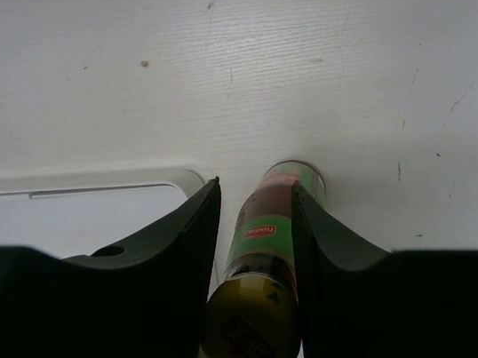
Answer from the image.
Am I, at my fingertips, closer than 0.9 inches to the yellow-capped bottle at pixel (253, 308)? Write 1 for yes and 0 for no.

0

